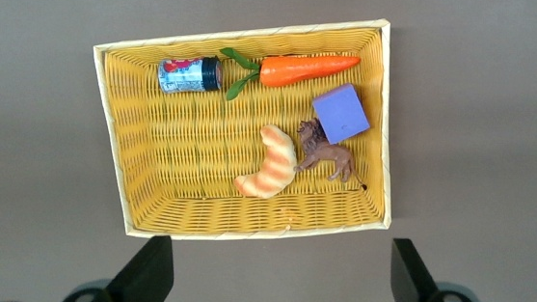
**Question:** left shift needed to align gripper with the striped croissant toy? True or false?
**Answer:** true

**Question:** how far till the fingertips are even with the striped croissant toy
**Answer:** Around 0.371 m forward.

